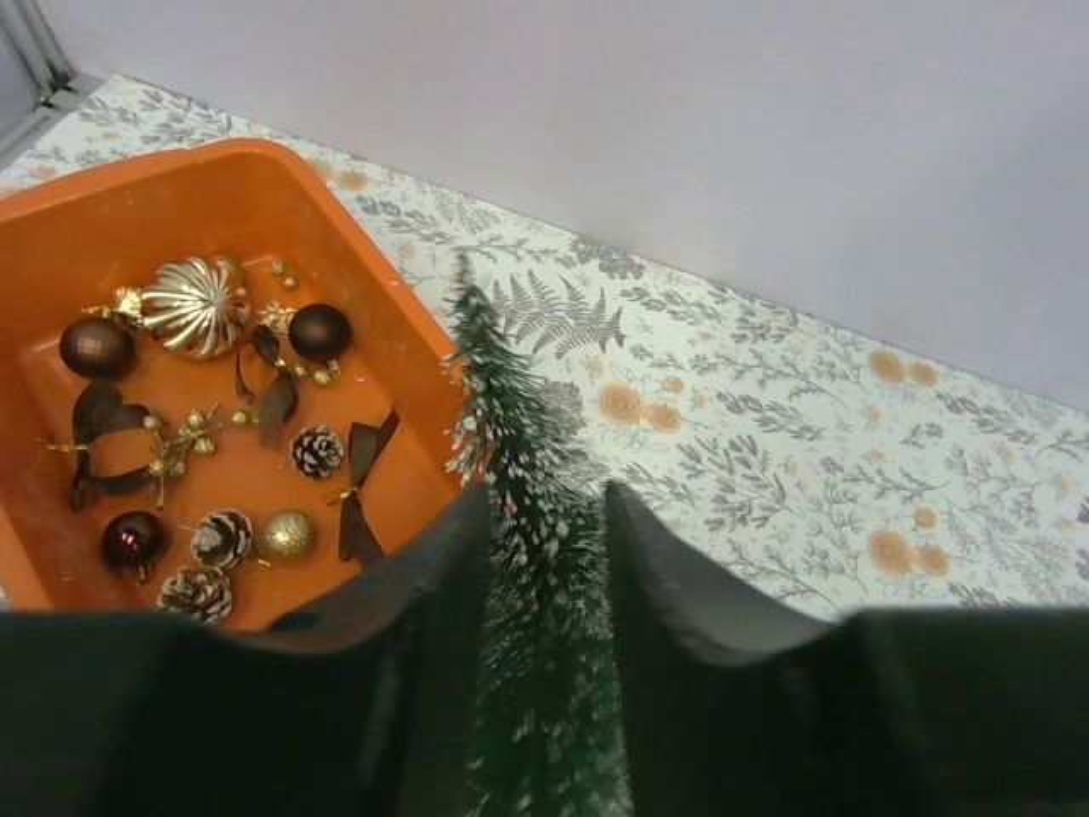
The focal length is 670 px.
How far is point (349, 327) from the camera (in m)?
0.54
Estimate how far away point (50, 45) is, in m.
0.67
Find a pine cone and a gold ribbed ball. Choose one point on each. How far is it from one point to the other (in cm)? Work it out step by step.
Pine cone: pixel (315, 446), depth ≈ 47.7 cm
Gold ribbed ball: pixel (290, 535), depth ≈ 44.7 cm
Gap in the image plane ≈ 5.9 cm
Depth gap = 47.7 - 44.7 = 3.0 cm
Straight-line distance = √(gap in the image plane² + depth gap²) = √(5.9² + 3.0²) = 6.6 cm
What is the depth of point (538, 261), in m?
0.66
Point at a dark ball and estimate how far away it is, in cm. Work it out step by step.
Pixel: (319, 332)
Opposite edges: (288, 332), (351, 332)
Size in pixels = 351 - 288 = 63 px
Actual size ≈ 4.8 cm
Distance = focal length · actual size / size in pixels = 670 · 4.8 / 63 = 51.0 cm
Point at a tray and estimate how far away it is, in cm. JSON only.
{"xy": [89, 234], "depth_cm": 49.0}
